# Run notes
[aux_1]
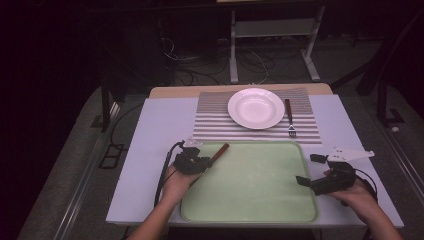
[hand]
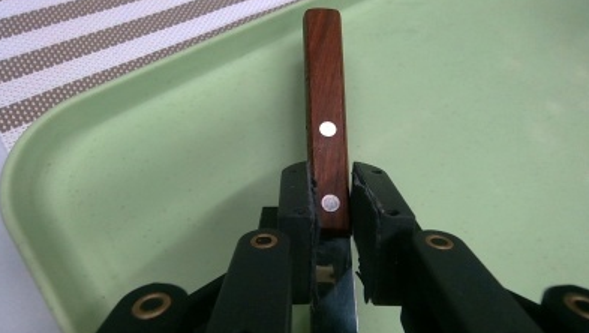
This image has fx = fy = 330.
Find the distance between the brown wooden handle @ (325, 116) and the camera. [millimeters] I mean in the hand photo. ~99 mm
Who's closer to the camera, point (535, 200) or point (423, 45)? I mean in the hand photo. point (535, 200)
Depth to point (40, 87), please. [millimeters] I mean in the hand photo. ~131 mm
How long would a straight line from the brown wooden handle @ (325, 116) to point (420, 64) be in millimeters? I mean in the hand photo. ~99 mm
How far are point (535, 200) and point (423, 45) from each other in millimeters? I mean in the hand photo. ~97 mm
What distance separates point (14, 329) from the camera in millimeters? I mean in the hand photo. ~94 mm
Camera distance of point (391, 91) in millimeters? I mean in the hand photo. ~158 mm
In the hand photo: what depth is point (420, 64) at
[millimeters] ~171 mm
